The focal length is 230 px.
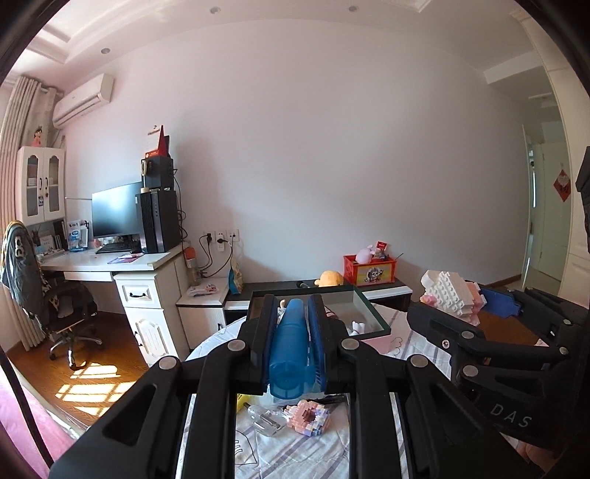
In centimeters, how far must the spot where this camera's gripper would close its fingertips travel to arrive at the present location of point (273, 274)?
149.0

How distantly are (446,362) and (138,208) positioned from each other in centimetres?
148.6

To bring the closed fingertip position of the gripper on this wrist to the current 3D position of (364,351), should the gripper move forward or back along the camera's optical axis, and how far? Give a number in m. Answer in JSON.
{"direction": "back", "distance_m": 0.061}

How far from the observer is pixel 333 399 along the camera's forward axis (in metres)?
0.281

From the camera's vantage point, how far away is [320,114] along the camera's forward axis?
4.666ft

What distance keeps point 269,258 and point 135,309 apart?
0.947 metres

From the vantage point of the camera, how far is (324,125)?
1.440 meters

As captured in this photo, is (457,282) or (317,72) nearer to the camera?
(457,282)

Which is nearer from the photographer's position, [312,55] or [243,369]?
[243,369]

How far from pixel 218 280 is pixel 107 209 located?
3.358 ft

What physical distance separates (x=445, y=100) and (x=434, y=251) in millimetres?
1434

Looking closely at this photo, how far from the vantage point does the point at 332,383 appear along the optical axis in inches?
2.42

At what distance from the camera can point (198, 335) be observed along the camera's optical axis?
1260mm

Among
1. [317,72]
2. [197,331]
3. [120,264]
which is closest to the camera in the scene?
[120,264]

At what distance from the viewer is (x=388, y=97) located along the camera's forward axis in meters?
1.417

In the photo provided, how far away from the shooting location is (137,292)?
1004 millimetres

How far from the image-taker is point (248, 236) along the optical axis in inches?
60.66

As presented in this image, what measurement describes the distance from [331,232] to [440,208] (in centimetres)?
101.0

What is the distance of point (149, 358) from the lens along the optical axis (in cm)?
110.7

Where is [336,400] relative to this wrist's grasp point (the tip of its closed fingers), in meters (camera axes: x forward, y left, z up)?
(0.149, -0.070, -0.205)

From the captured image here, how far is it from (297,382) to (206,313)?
4.259 feet

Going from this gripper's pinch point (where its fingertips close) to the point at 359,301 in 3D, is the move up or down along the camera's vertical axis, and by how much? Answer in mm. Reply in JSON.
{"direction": "down", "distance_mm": 116}

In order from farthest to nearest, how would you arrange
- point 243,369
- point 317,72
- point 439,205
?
point 439,205
point 317,72
point 243,369

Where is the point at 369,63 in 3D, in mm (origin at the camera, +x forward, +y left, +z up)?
(1349, -648, 1476)

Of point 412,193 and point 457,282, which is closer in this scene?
point 457,282

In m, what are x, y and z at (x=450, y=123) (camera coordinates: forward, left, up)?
(1.475, -1.458, 1.086)

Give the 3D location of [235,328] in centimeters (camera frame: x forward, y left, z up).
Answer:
(50.1, 13.1, -20.3)
